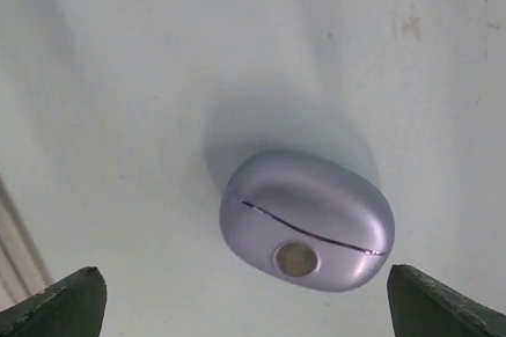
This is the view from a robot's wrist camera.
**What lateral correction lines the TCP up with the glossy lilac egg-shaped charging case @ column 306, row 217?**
The left/right displacement of the glossy lilac egg-shaped charging case relative to the tool tip is 2.2cm right.

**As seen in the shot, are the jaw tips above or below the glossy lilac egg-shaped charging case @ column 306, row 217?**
The jaw tips appear below the glossy lilac egg-shaped charging case @ column 306, row 217 in the shot.

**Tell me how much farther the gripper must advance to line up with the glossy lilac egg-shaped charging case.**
The gripper's remaining advance to be level with the glossy lilac egg-shaped charging case is 3.2cm.

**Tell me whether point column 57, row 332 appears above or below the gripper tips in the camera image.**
Point column 57, row 332 appears below the gripper tips in the camera image.

